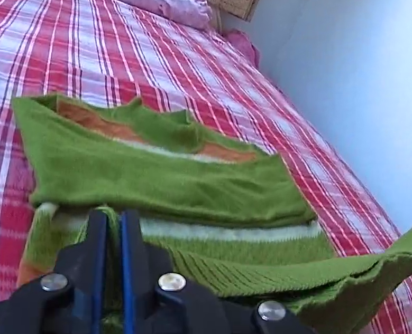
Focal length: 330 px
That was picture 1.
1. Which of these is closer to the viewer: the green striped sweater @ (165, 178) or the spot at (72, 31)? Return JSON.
{"estimate": "green striped sweater @ (165, 178)"}
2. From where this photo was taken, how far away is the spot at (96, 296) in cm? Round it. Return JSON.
{"estimate_cm": 7}
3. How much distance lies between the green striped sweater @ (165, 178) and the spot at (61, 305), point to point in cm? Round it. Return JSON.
{"estimate_cm": 30}
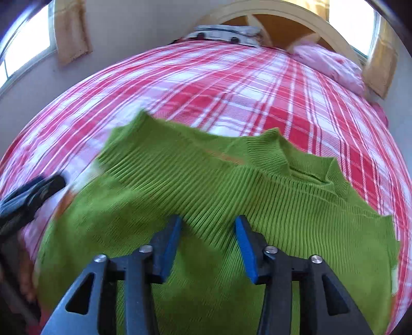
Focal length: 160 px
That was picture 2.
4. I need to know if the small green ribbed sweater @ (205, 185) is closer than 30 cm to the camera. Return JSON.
{"estimate": true}
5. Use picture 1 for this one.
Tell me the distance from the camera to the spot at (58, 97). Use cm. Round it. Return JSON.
{"estimate_cm": 38}
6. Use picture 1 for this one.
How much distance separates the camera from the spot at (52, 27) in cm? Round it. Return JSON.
{"estimate_cm": 65}
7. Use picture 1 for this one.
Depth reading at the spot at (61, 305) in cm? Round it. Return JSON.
{"estimate_cm": 7}
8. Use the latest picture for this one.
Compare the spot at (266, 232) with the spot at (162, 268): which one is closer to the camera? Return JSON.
{"estimate": "spot at (162, 268)"}
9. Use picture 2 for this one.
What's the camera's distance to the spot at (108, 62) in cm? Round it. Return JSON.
{"estimate_cm": 102}
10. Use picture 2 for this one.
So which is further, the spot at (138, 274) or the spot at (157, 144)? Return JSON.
{"estimate": "spot at (157, 144)"}
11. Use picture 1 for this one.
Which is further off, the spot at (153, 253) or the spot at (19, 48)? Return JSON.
{"estimate": "spot at (19, 48)"}
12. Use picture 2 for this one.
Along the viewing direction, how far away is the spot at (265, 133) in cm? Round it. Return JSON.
{"estimate_cm": 17}
